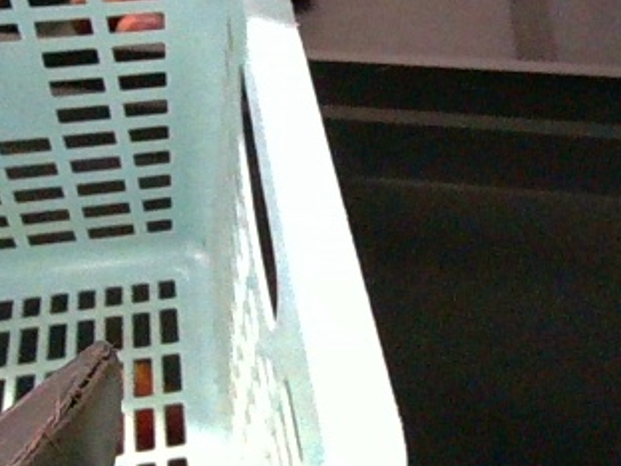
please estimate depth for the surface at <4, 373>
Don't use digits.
forty centimetres
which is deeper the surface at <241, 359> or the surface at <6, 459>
the surface at <241, 359>
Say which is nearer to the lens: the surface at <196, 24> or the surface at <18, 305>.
the surface at <196, 24>
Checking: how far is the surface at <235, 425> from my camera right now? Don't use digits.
thirty-five centimetres
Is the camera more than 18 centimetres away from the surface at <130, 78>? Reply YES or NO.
YES
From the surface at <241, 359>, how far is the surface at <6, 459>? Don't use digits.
twenty-four centimetres
